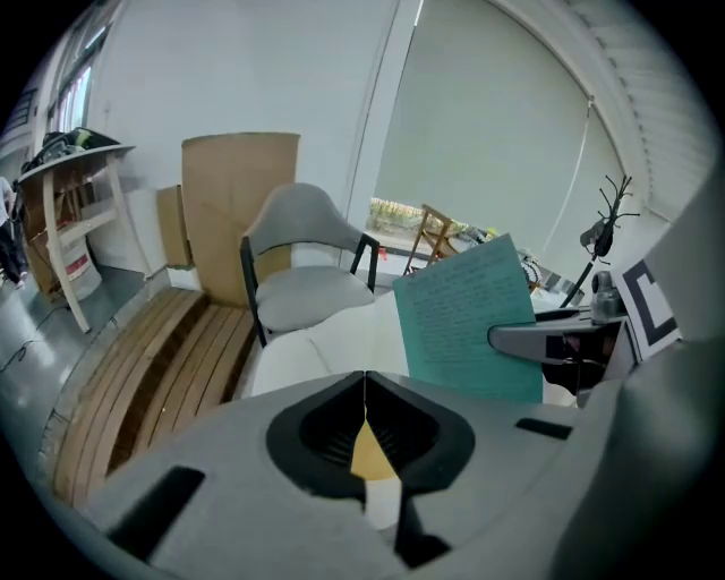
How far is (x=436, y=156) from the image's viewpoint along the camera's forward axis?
79.9 cm

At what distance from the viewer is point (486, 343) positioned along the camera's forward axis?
6.02 inches

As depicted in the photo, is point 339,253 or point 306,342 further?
point 339,253

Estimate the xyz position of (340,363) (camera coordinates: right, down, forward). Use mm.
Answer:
(-83, 247, 549)

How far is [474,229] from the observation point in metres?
0.708

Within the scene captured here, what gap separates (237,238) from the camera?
2.468ft

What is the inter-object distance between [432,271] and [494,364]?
12.7 cm

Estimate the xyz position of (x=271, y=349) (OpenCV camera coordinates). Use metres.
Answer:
(-0.270, 0.171, 0.443)

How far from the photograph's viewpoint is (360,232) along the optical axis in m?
0.738

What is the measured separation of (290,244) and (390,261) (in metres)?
0.644

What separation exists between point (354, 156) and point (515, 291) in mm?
807

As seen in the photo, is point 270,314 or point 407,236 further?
point 407,236

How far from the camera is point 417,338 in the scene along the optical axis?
0.207m

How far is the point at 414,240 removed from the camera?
1.195m

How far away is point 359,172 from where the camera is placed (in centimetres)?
67.3

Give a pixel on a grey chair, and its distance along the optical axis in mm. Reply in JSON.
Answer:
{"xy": [303, 298], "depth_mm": 585}

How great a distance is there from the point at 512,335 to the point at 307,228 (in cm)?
82.1

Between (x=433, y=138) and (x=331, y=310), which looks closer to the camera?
(x=331, y=310)
